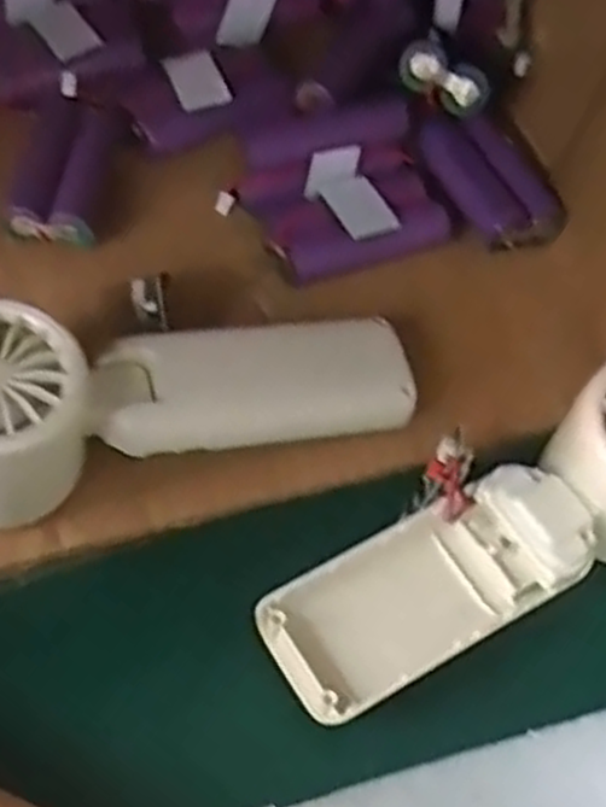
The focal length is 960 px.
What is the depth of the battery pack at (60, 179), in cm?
37.8
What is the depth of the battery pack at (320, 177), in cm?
37.3
